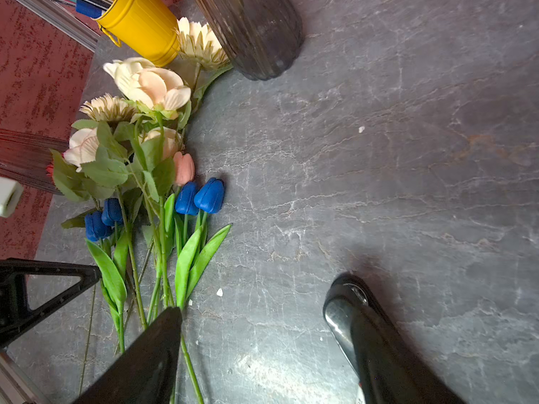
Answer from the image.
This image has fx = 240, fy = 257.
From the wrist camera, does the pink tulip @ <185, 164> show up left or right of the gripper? left
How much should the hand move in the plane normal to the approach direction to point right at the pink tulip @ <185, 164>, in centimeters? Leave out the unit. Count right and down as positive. [-11.3, 4.2]
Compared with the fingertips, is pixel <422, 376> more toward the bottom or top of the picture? bottom
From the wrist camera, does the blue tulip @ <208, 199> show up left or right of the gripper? left
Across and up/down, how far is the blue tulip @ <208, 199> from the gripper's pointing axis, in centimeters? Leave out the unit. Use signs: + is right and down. [-7.0, 6.1]
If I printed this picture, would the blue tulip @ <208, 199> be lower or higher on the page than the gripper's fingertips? higher
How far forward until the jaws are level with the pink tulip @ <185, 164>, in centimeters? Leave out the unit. 25.5
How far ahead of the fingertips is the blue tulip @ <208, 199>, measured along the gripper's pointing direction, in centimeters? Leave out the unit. 19.8
